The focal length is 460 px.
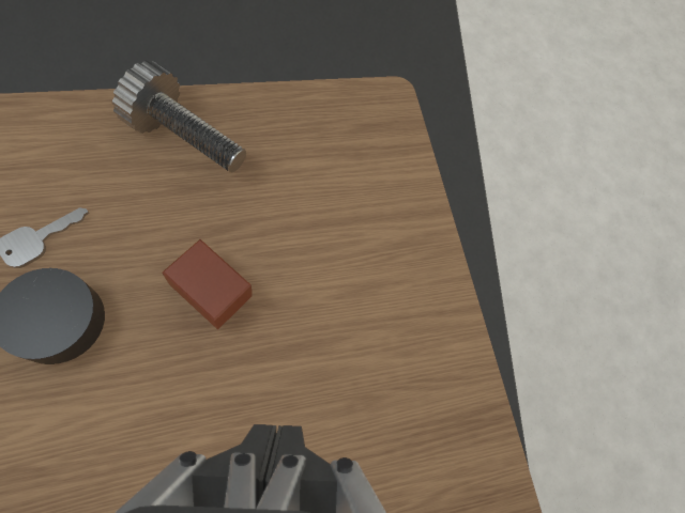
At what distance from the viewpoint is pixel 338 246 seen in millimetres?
339

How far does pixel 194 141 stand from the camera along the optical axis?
1.050 ft

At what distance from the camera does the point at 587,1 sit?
1888 mm

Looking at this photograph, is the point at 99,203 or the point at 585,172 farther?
the point at 585,172

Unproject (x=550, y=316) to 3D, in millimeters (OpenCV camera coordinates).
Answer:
(609, 177, 1355)

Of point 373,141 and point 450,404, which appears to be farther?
point 373,141

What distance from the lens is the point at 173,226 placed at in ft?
1.06

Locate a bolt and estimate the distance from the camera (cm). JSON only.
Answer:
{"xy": [155, 103], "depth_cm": 31.9}

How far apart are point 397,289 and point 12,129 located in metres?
0.30

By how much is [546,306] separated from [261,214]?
1233 millimetres

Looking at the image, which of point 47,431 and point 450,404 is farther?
point 450,404

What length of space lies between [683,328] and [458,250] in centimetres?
144.3

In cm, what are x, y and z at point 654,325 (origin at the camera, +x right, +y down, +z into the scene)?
(94.4, 20.9, 140.2)

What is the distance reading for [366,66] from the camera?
404 mm

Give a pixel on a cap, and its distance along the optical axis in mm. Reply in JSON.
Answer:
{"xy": [49, 316], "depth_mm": 268}

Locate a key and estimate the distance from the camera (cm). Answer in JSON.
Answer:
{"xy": [33, 242], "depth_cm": 30.1}

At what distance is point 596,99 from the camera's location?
5.575ft

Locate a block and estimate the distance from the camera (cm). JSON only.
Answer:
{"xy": [208, 283], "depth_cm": 28.6}

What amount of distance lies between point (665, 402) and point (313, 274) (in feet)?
4.67

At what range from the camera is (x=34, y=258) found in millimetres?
298

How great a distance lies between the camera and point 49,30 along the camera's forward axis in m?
0.36
